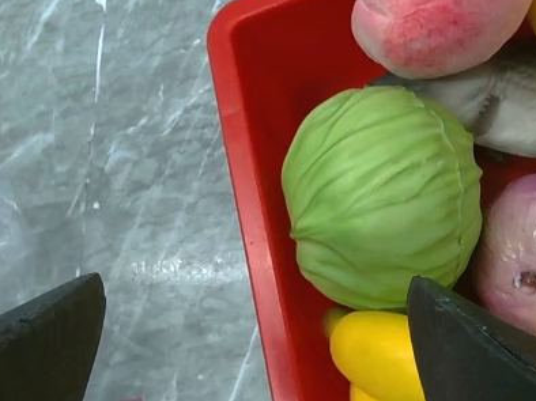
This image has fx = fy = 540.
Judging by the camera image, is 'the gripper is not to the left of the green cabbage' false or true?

false

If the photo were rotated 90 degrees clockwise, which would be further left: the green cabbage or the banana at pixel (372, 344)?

the banana

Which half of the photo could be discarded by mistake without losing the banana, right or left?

left

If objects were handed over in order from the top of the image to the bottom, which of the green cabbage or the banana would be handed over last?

the banana

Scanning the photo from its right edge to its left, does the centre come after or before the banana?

after

